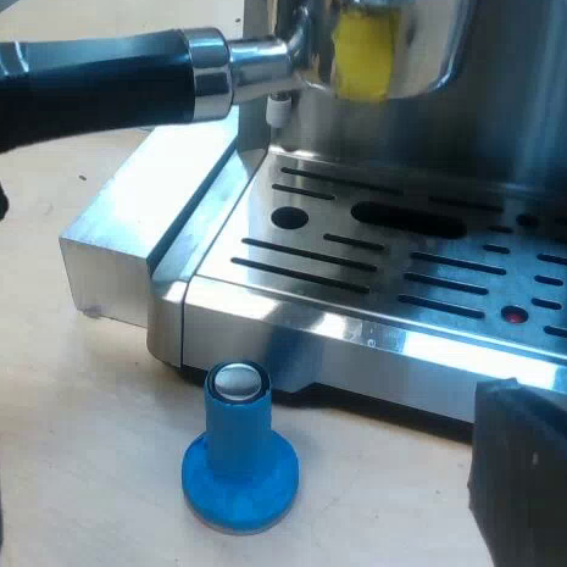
Please work out how wide the tamper seen at column 239, row 455 is.
1.8 in

How much is the distance from the drip tray seen at column 396, row 265 to the tamper seen at column 239, row 455?
4.7 in

